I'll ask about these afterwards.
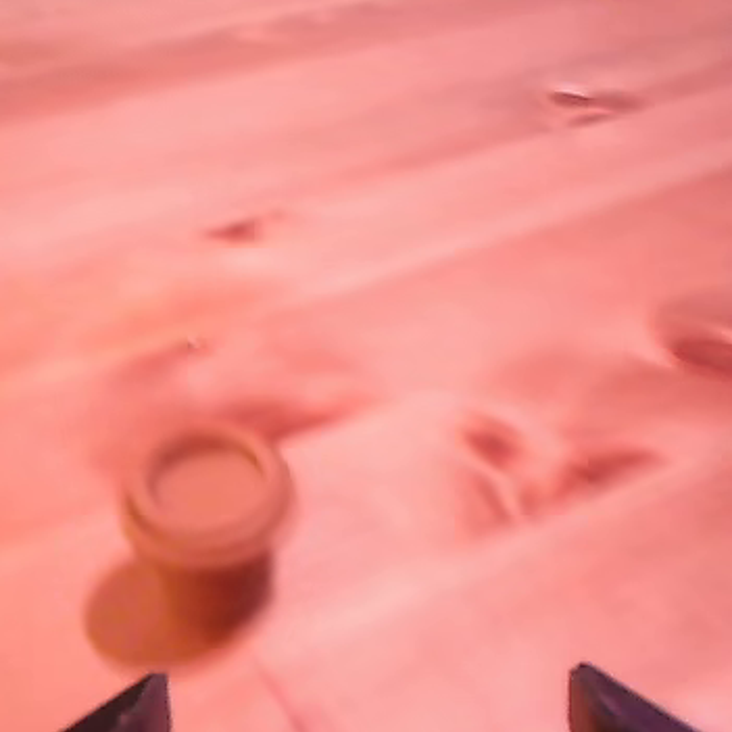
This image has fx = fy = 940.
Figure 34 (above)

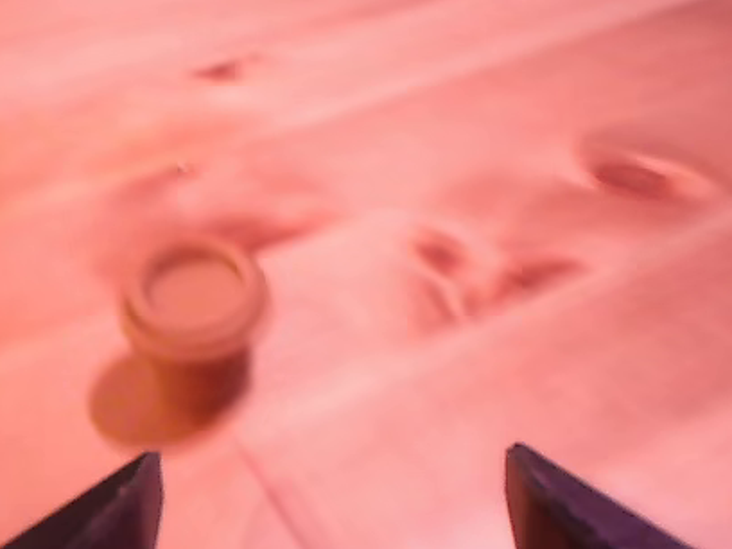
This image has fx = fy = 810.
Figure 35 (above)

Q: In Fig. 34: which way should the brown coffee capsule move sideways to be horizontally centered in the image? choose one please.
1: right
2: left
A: 1: right
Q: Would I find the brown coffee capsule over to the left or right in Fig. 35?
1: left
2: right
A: 1: left
